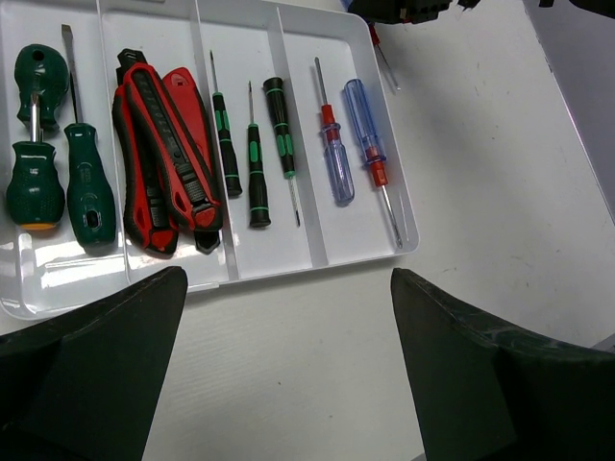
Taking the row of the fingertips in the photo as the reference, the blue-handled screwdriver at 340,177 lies above it.
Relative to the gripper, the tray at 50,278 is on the left.
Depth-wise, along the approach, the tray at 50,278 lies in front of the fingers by 7 cm.
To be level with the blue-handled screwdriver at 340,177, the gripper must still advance 20 cm.
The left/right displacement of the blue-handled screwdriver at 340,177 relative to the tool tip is 4 cm to the right.
